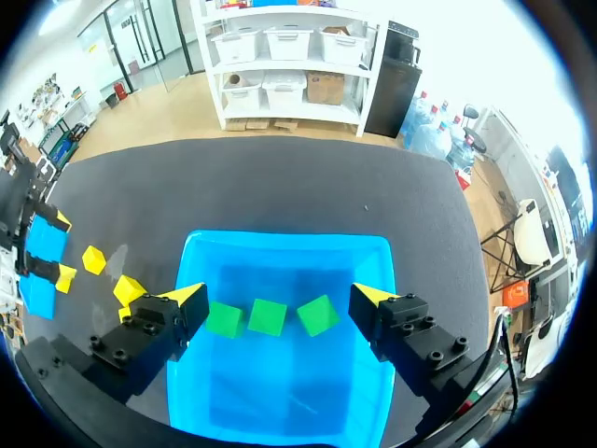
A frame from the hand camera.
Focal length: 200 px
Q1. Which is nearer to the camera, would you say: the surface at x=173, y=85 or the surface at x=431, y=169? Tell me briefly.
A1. The surface at x=431, y=169, by the look of it.

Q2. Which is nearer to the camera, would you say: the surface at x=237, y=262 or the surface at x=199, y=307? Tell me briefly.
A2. The surface at x=199, y=307, by the look of it.

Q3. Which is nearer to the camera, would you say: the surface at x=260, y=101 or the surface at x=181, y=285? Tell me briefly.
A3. The surface at x=181, y=285, by the look of it.

